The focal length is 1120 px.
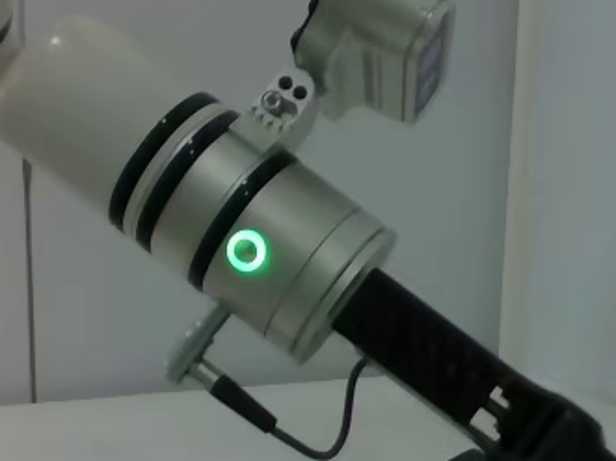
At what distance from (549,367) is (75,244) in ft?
1.260

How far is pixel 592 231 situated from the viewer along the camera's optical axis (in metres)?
0.833

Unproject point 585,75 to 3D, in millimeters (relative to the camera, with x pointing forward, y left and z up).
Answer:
(832, -204, 114)

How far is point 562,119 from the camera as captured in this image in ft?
2.821

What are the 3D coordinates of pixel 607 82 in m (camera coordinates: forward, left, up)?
(0.807, -0.214, 0.105)

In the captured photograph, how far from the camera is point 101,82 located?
37.1 centimetres

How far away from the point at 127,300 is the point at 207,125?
456 millimetres

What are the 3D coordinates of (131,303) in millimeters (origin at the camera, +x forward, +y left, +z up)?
(810, 126, -53)

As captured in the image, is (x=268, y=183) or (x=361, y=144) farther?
(x=361, y=144)

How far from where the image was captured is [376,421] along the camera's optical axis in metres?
0.773

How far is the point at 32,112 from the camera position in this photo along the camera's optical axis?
372mm

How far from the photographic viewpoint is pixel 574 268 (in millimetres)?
857

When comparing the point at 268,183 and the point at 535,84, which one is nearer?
the point at 268,183

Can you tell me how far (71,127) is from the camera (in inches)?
14.54

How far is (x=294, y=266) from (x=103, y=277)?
462 mm

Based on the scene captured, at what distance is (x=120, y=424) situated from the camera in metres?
0.745

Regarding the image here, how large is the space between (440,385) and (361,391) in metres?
0.504

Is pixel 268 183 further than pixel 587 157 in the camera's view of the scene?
No

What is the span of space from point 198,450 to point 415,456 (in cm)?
13.6

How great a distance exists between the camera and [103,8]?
30.27 inches
